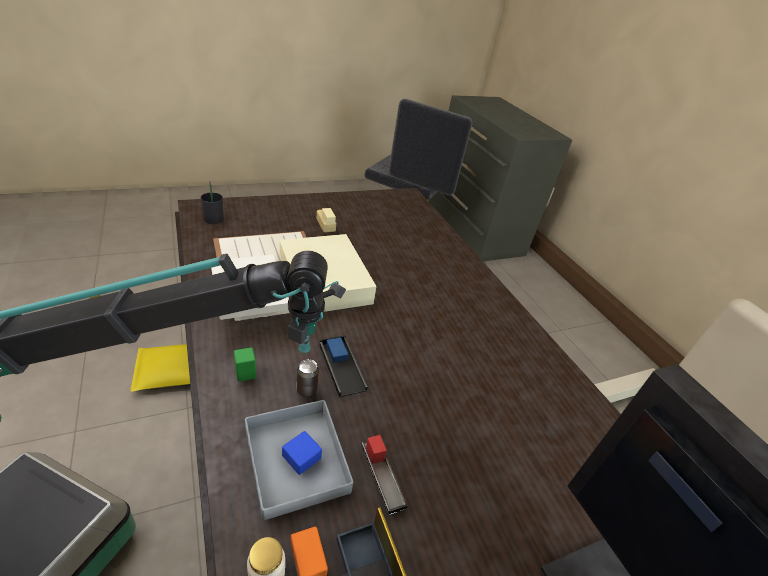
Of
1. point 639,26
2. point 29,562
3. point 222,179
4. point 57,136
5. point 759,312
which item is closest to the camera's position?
point 29,562

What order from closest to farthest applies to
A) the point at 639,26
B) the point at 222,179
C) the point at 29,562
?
the point at 29,562
the point at 639,26
the point at 222,179

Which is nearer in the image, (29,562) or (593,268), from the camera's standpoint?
(29,562)

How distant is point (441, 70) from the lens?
3.94 metres

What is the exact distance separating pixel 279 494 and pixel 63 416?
1.47 metres

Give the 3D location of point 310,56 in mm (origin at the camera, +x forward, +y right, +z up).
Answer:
(3477, -563, 1773)

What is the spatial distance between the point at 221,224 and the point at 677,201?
8.279ft

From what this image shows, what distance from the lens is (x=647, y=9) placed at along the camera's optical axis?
2667 mm

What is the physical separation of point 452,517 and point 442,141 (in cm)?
229.2

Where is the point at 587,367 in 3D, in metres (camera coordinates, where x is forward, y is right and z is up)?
(2.715, 1.217, -0.476)

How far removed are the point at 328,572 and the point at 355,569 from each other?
6.1cm

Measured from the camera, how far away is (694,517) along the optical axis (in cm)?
75.2

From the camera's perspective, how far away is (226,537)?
1.01 m

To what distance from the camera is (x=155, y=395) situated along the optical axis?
7.059 ft

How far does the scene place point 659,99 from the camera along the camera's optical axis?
8.759 ft

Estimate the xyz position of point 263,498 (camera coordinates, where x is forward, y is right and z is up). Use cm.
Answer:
(108.8, -28.9, -50.5)

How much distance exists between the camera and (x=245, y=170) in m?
3.84

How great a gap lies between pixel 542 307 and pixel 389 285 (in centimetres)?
168.9

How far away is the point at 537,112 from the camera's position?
11.766ft

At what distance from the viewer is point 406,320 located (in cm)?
166.9

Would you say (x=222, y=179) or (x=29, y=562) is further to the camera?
(x=222, y=179)

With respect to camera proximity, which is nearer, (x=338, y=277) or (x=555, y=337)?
(x=338, y=277)

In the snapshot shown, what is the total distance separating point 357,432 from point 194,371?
1.853 ft
